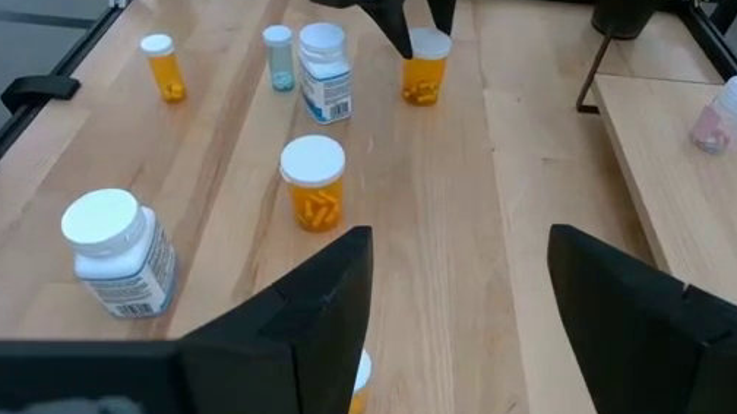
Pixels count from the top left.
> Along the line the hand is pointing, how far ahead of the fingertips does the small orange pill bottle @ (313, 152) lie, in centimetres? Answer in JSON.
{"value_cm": 22.0}
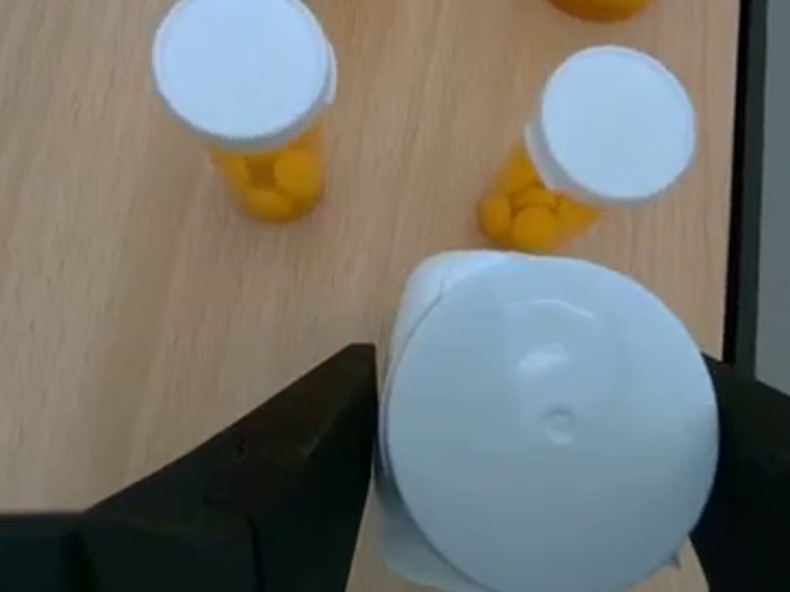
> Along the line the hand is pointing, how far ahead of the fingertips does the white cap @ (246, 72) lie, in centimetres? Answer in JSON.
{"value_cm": 1.2}
